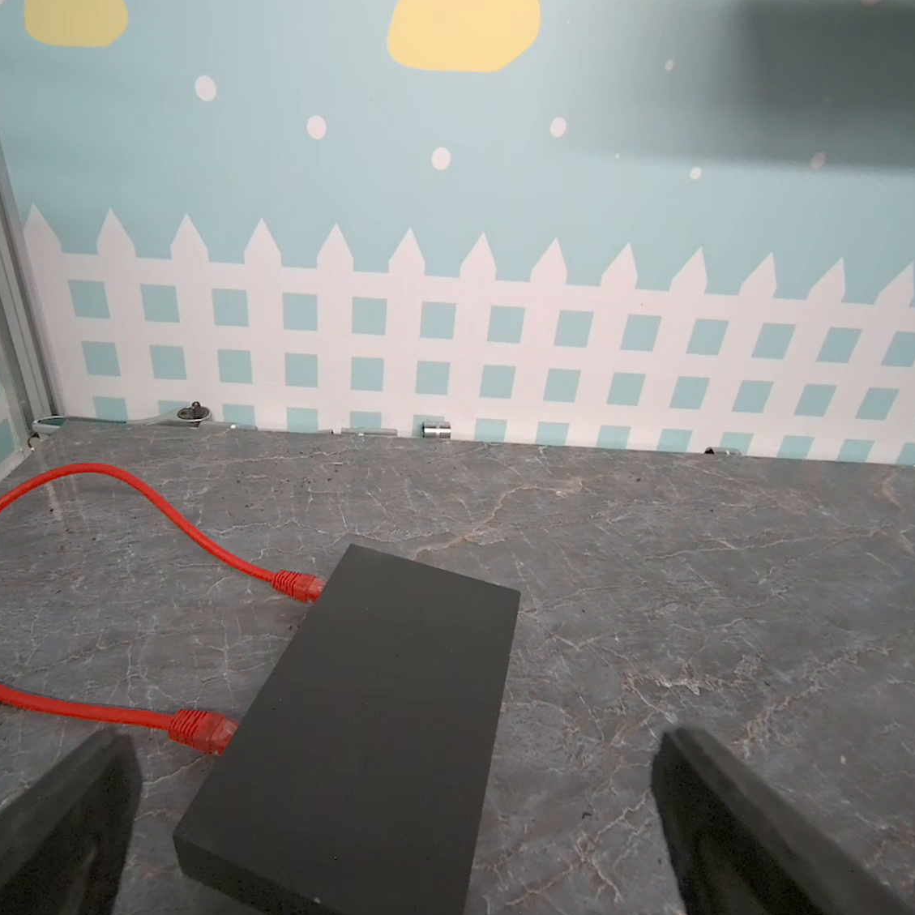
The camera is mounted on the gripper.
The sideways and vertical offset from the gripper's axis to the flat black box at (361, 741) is 10mm left and 103mm down.
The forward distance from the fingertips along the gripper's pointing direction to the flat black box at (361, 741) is 82mm.
